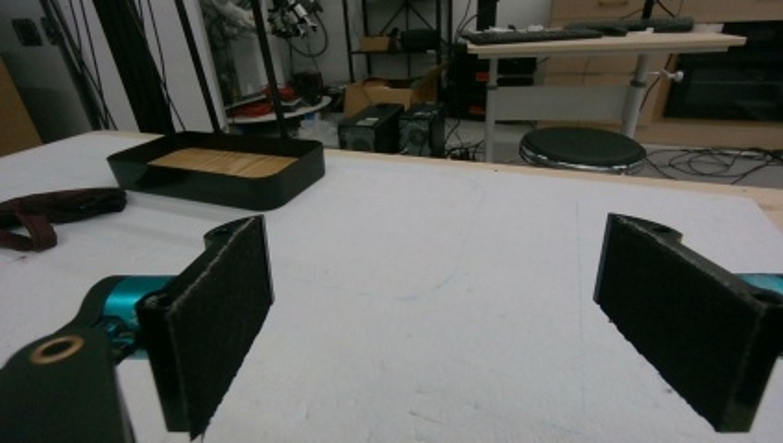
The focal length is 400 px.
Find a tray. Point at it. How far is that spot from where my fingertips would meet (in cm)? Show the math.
Where the fingertips would meet: at (422, 244), depth: about 11.2 cm
Tray: at (202, 176), depth: about 33.7 cm
Forward = object depth - fingertip depth = 33.7 - 11.2 = 22.5 cm
Right of the fingertips: about -16.8 cm
Down from the fingertips: about -4.4 cm
Distance = sqrt(forward^2 + right^2 + down^2) = sqrt(22.5^2 + (-16.8)^2 + (-4.4)^2) = 28.4 cm
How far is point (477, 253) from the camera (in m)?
0.261
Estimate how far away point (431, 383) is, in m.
0.176
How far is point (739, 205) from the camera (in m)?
0.298
